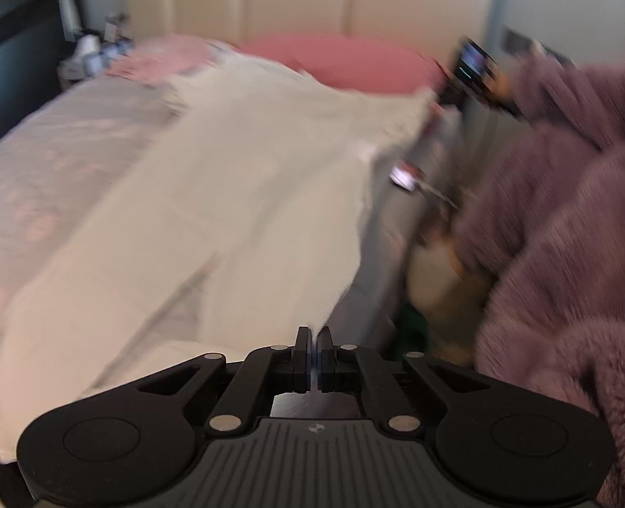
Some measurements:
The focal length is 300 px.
- Tell me how far into the scene pixel (199, 9) sits, measured from the camera.
[A] 0.964 meters [B] 0.458 meters [C] 0.217 meters [D] 2.031 meters
- A
- Tell me how far into the scene pixel (448, 169) sits, measured from the camera.
[A] 0.863 meters [B] 1.218 meters [C] 0.611 meters
- C
- Tell me how far into the scene pixel (106, 177) sits, measured from the camera.
[A] 0.226 meters [B] 0.494 meters
- B
- Tell me how far into the scene pixel (135, 316) sits, measured from the camera.
[A] 0.310 meters [B] 1.258 meters [C] 0.624 meters
- A
- Tell me how far into the scene pixel (263, 303) sits, measured from the camera.
[A] 0.330 meters [B] 0.197 meters [C] 0.118 meters [D] 0.554 meters
- A
